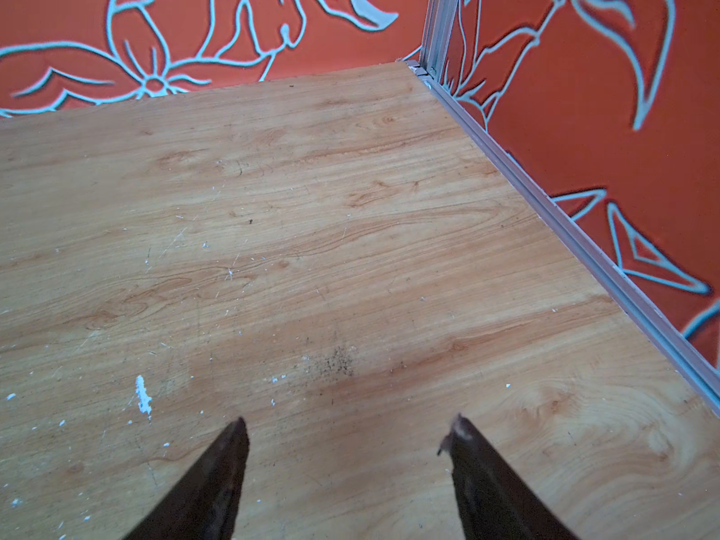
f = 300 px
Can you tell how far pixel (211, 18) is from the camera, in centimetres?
41.1 centimetres
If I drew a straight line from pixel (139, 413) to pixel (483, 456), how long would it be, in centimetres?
22.4 centimetres
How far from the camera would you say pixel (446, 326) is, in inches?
9.7 inches
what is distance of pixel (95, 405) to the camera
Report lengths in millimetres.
203 millimetres
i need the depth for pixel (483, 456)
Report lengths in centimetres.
7.7 centimetres
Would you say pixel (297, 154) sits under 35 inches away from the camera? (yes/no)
Yes
